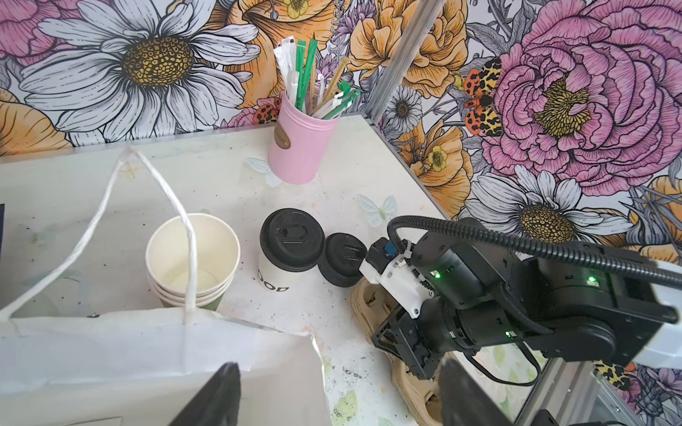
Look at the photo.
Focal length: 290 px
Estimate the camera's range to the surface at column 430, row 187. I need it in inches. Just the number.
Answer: 33.0
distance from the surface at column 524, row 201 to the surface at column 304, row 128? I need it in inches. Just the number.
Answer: 20.3
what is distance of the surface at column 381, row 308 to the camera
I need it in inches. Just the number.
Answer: 18.6
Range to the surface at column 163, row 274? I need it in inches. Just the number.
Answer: 11.4
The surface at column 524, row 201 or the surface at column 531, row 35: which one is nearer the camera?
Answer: surface at column 531, row 35
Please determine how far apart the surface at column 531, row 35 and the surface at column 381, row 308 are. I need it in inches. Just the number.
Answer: 22.5
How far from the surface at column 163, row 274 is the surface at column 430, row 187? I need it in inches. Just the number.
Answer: 27.9
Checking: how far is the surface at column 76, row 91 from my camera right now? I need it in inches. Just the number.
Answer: 17.2
